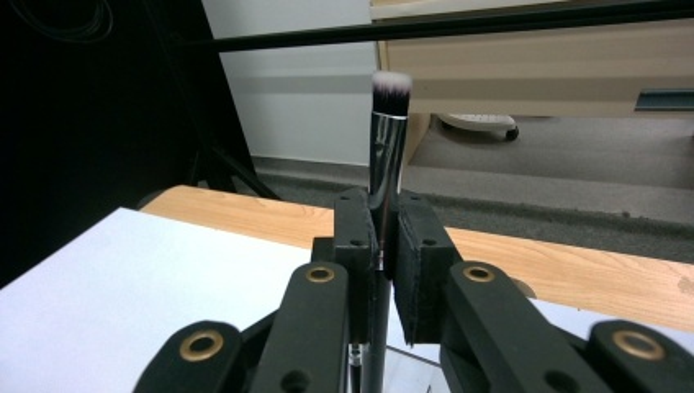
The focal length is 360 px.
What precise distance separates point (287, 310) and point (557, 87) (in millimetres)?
1325

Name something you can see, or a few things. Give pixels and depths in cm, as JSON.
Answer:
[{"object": "makeup brush", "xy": [387, 156], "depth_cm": 9.0}]

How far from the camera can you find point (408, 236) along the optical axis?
85mm

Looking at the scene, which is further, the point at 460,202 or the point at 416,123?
the point at 416,123

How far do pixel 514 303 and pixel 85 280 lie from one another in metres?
0.497

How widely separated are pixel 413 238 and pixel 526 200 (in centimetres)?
142.8

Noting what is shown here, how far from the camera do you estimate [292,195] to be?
163.9 cm

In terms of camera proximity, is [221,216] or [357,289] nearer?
[357,289]

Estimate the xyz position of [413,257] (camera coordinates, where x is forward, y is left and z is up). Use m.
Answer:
(0.080, -0.015, -0.014)

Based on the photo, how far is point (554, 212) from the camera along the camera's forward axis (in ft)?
4.175

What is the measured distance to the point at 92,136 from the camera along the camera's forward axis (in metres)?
1.236

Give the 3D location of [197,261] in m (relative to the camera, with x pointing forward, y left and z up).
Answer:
(0.414, 0.174, -0.076)

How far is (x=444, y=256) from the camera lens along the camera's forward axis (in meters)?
0.078

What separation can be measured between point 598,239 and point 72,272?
134.7 cm

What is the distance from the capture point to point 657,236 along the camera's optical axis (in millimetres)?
1109

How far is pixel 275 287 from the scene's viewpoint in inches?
14.19

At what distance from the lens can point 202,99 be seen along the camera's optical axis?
57.12 inches

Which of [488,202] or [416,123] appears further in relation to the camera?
[416,123]
